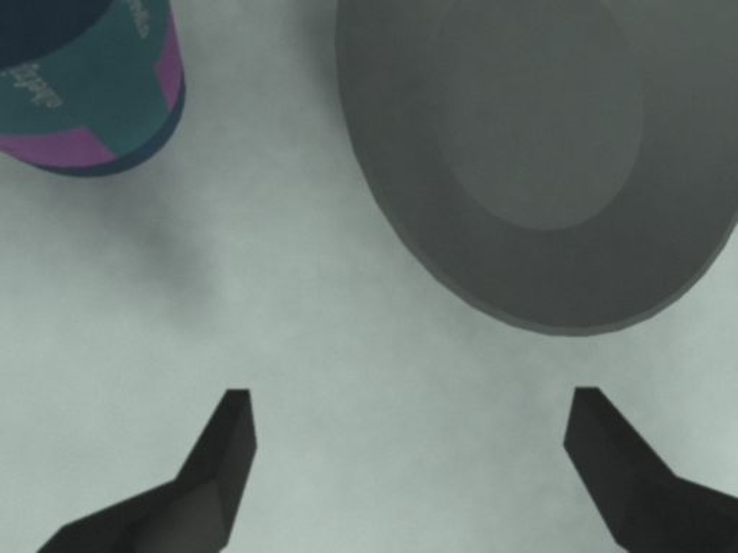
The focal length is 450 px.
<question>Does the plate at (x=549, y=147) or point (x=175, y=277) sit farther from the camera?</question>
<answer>the plate at (x=549, y=147)</answer>
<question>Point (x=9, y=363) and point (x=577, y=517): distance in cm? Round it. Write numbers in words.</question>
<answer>twenty centimetres</answer>
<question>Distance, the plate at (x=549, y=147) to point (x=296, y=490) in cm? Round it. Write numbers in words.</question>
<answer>fifteen centimetres</answer>
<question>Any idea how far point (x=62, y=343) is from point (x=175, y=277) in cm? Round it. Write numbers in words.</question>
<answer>three centimetres</answer>
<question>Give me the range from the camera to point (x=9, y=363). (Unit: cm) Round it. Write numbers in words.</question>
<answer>twelve centimetres</answer>
